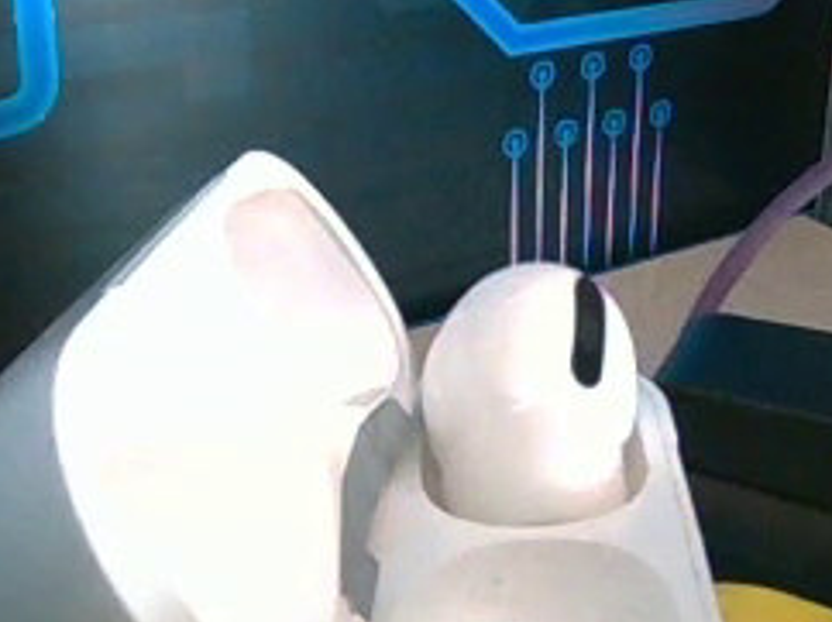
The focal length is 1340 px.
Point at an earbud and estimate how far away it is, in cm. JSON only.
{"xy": [531, 393], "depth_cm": 8.4}
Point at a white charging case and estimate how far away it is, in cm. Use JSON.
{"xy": [204, 575], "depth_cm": 5.5}
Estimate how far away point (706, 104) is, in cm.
86.2
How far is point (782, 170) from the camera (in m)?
0.920
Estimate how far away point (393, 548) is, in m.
0.077
